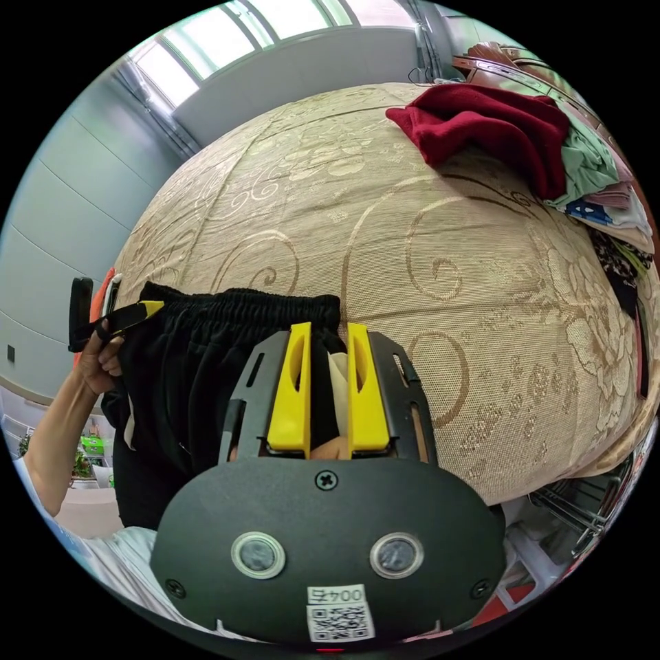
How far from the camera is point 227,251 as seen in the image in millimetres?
355

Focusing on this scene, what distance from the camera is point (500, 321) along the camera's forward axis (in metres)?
0.179

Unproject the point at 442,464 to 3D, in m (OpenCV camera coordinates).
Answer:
(0.114, 0.132, 0.156)

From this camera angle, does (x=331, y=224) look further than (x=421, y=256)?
Yes

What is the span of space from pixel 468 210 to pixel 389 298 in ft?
0.727

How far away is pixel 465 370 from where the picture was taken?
17.8 centimetres

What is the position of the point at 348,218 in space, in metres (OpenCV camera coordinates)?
(0.027, -0.194, 0.285)

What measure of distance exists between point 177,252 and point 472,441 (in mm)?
782

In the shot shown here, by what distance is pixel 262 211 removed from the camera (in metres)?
0.365

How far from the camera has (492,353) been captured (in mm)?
172

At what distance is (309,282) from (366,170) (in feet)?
0.959

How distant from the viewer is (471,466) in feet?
0.473

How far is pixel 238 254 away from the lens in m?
0.339

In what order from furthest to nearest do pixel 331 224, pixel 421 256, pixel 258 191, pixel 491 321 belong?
pixel 258 191 → pixel 331 224 → pixel 421 256 → pixel 491 321

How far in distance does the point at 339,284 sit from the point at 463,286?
0.532 ft

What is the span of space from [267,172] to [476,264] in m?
0.589

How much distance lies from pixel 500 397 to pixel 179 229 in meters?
0.936

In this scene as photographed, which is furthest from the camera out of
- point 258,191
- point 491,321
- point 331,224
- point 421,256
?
point 258,191

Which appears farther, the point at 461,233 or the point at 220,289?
the point at 220,289

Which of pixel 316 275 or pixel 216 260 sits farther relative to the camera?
pixel 216 260

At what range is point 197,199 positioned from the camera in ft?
1.778

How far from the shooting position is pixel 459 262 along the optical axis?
21.5cm

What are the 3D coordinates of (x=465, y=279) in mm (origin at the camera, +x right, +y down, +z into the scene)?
(168, -73, 207)
